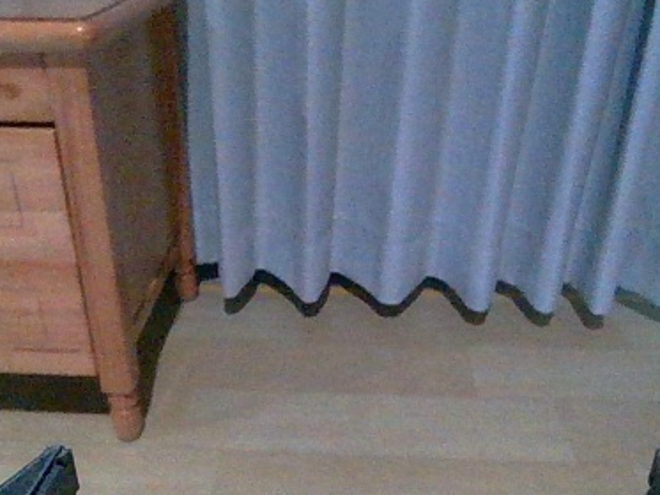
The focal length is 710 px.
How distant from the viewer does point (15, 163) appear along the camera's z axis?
0.679 meters

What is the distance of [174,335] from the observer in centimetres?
111.8

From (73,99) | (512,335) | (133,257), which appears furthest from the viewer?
(512,335)

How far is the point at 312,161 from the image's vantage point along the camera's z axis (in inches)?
37.44

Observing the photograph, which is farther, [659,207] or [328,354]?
[328,354]

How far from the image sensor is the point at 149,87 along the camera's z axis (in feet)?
2.837

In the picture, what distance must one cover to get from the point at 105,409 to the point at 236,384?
0.186m

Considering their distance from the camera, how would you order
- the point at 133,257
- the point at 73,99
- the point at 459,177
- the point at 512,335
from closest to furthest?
the point at 73,99
the point at 133,257
the point at 459,177
the point at 512,335

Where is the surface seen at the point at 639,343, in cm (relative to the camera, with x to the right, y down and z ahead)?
(48.9, 15.4, 112.1)

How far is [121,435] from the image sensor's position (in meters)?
0.869

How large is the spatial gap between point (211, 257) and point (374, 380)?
319mm

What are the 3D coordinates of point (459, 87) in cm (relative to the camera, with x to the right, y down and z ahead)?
(16.1, -19.9, 91.5)

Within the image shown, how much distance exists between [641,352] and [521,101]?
1.566 ft

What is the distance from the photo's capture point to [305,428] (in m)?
0.915

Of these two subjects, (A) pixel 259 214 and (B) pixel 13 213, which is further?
(A) pixel 259 214

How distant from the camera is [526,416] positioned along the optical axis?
37.48 inches

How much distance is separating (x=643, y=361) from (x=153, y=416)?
73.3 centimetres

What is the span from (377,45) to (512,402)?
51.2 cm

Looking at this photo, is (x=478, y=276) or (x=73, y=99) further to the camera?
(x=478, y=276)

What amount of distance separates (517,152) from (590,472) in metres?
0.405

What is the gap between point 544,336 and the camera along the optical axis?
113.3 centimetres

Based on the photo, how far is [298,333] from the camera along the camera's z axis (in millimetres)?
1129

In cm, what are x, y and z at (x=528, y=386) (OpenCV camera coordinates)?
(28.6, 20.2, 101.5)
